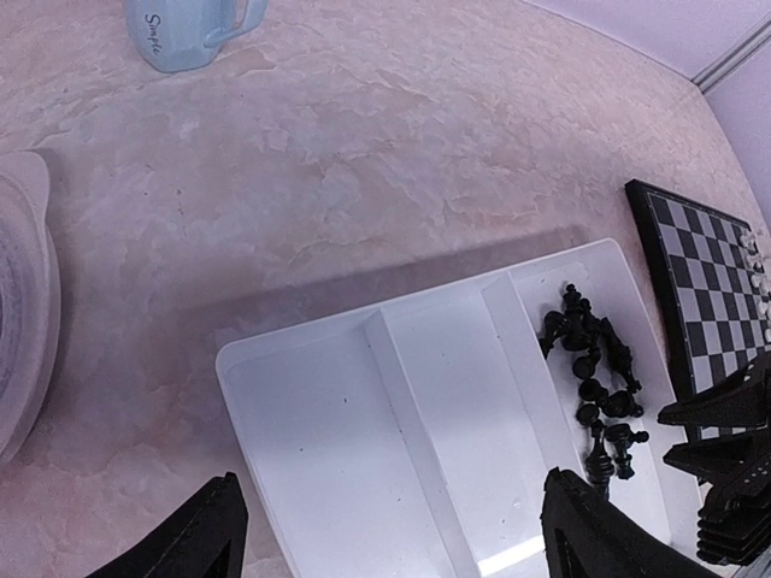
Measured sideways from the fingers, the position of the small black pawn located at (x=619, y=436) is 16 centimetres right.
Measured from the camera, the small black pawn located at (x=619, y=436) is 25 centimetres away.
In the pointing direction, the distance still to close between the jaws and the white tray located at (x=402, y=424) is 10 centimetres.
